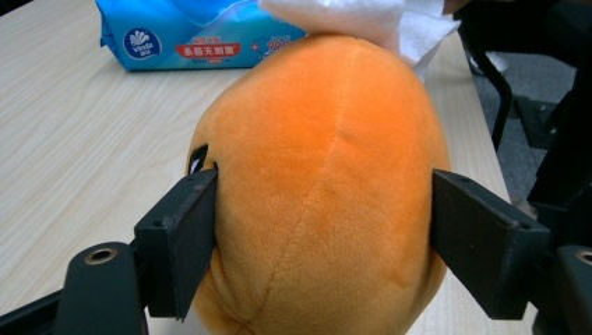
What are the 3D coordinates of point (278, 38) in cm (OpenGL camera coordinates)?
(-1.6, 12.1, -28.4)

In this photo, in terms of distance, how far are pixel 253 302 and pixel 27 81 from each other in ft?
1.204

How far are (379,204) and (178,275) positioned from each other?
5.0 centimetres

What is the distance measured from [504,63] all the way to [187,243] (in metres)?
1.844

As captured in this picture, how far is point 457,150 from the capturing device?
23.0 centimetres

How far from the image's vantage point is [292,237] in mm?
73

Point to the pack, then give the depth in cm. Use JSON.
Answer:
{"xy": [196, 35], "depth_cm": 27.7}

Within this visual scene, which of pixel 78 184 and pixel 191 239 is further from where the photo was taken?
pixel 78 184

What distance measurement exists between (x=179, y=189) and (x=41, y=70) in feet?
1.164

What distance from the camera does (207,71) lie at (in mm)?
307

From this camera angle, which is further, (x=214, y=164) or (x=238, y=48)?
(x=238, y=48)

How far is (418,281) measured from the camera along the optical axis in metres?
0.081

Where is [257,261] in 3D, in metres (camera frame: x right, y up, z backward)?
(-0.009, -0.023, -0.074)

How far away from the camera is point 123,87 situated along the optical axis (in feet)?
0.963

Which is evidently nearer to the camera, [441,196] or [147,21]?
[441,196]

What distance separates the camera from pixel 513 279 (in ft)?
0.214

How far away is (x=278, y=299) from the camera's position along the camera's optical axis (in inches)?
2.83

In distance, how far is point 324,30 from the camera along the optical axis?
0.099m
